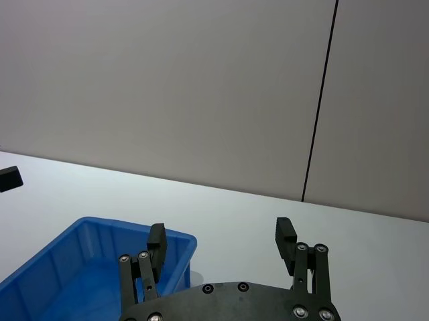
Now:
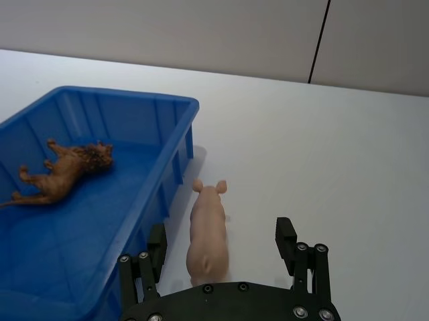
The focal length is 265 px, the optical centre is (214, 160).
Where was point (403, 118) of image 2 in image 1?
[390, 244]
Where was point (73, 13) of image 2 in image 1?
[102, 135]
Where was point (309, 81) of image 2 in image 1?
[302, 199]
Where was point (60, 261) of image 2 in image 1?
out of view
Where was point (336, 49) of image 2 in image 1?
[323, 174]
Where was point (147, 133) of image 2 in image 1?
hidden
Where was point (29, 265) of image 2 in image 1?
out of view
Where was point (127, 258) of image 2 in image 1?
on the gripper
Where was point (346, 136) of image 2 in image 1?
[335, 264]
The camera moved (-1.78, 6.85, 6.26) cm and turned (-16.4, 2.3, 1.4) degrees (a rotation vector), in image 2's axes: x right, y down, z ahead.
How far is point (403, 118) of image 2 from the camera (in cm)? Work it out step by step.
In image 1: (390, 244)
Lens distortion: small
With the camera's turn undone = (390, 244) rotated by (16.4, -2.3, -1.4) degrees = (369, 161)
Shift in y = 161 - 118 = 43 px
Pixels from centre = 161 - 160 = 1 px
Depth = (focal length * move down - pixels from centre * move ahead) / shift = (265 * 6.85 - 1 * 6.26) / 43 = (1815.25 - 6.26) / 43 = 1808.99 / 43 = 42.1 cm
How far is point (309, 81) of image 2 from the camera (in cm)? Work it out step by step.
In image 1: (302, 199)
Lens distortion: small
With the camera's turn undone = (302, 199) rotated by (16.4, -2.3, -1.4) degrees = (290, 121)
Shift in y = 121 - 81 = 40 px
Pixels from centre = 121 - 160 = -39 px
Depth = (focal length * move down - pixels from centre * move ahead) / shift = (265 * 6.85 - (-39) * 6.26) / 40 = (1815.25 - (-244.14)) / 40 = 2059.39 / 40 = 51.5 cm
